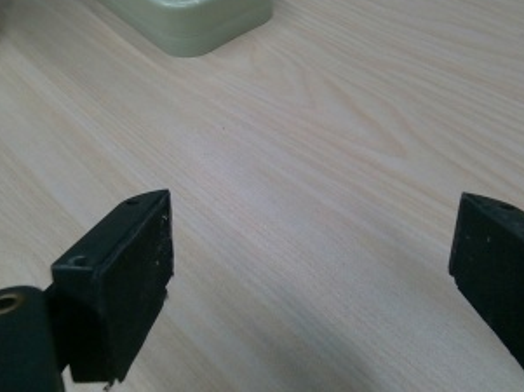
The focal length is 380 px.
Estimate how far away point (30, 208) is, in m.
0.170
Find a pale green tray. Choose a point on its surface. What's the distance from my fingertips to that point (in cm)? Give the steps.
Where the fingertips would meet: pixel (304, 204), depth ~ 11.2 cm
Pale green tray: pixel (192, 11), depth ~ 21.5 cm
Ahead = object depth - fingertip depth = 21.5 - 11.2 = 10.3 cm
Right of the fingertips ~ -5.6 cm
Down from the fingertips ~ -10.4 cm
Straight-line distance = sqrt(ahead**2 + right**2 + down**2) = sqrt(10.3**2 + (-5.6)**2 + (-10.4)**2) = 15.7 cm
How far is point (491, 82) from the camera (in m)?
0.220
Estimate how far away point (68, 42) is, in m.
0.239
